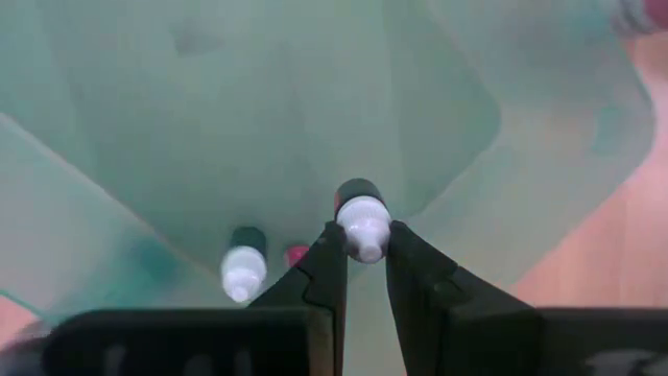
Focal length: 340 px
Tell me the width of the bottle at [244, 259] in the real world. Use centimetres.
approximately 1.8 centimeters
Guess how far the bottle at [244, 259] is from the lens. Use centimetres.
approximately 13.9 centimeters
